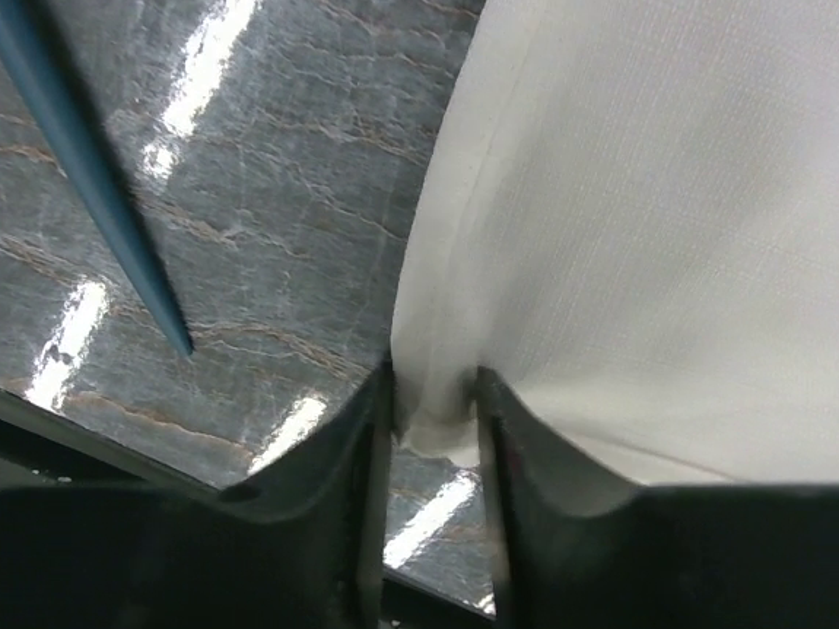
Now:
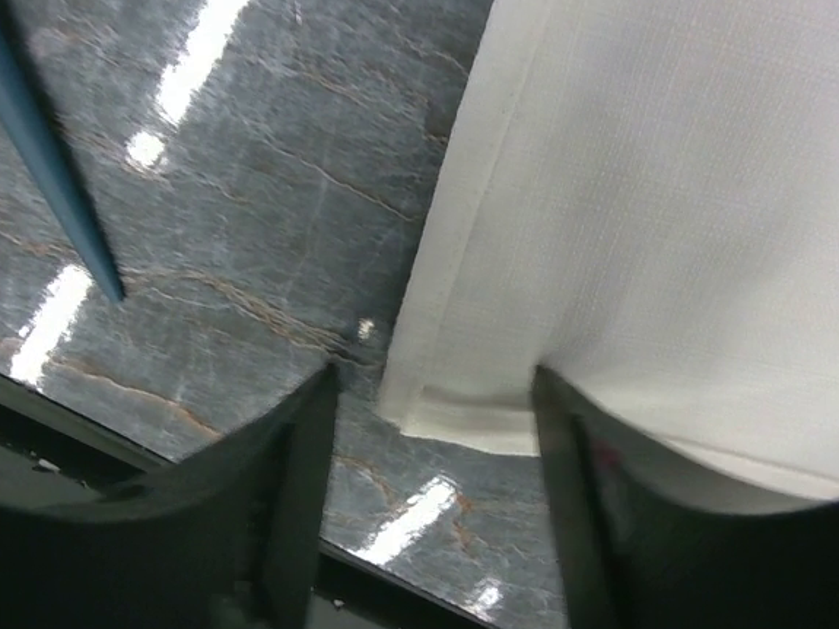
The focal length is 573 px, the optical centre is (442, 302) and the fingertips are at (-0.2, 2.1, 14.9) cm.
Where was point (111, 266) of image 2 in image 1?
[180, 322]
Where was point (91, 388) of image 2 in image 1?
[161, 435]
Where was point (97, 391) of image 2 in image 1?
[166, 437]
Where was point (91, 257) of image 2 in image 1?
[161, 315]
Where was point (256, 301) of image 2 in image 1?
[317, 349]
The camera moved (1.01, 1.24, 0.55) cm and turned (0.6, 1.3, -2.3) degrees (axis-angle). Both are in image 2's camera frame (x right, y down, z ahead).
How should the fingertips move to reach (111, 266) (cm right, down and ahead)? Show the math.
Same point in image 1: (180, 322)
Lens distortion: small
Corrected for the turn = (180, 322) rotated by (-0.6, -1.3, 2.3) degrees = (163, 317)
Disparity in x = 163 - 111 = 52 px
Pixels from centre = 163 - 442 = -279 px
Depth = (focal length · move right - pixels from centre · move ahead) / disparity = (573 · 1.01 - (-279) · 0.55) / 52 = (578.73 - (-153.45)) / 52 = 732.18 / 52 = 14.1 cm
Right of the camera = (x - centre x) · depth / focal length = (111 - 442) · 14.1 / 573 = -8.1 cm
Down from the camera = (y - centre y) · depth / focal length = (266 - 302) · 14.1 / 573 = -0.9 cm
From the fingertips = (right, down, depth) - fingertips = (-8.1, -0.9, 14.1) - (-0.2, 2.1, 14.9) = (-7.9, -3.0, -0.8) cm
Between the fingers? no
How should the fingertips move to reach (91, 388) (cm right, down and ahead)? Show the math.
Same point in image 1: (161, 435)
Lens distortion: small
Corrected for the turn = (161, 435) rotated by (-0.6, -1.3, 2.3) degrees = (139, 431)
Disparity in x = 139 - 91 = 48 px
Pixels from centre = 139 - 442 = -303 px
Depth = (focal length · move right - pixels from centre · move ahead) / disparity = (573 · 1.01 - (-303) · 0.55) / 48 = (578.73 - (-166.65)) / 48 = 745.38 / 48 = 15.5 cm
Right of the camera = (x - centre x) · depth / focal length = (91 - 442) · 15.5 / 573 = -9.5 cm
Down from the camera = (y - centre y) · depth / focal length = (388 - 302) · 15.5 / 573 = 2.3 cm
From the fingertips = (right, down, depth) - fingertips = (-9.5, 2.3, 15.5) - (-0.2, 2.1, 14.9) = (-9.3, 0.2, 0.6) cm
Between the fingers? no
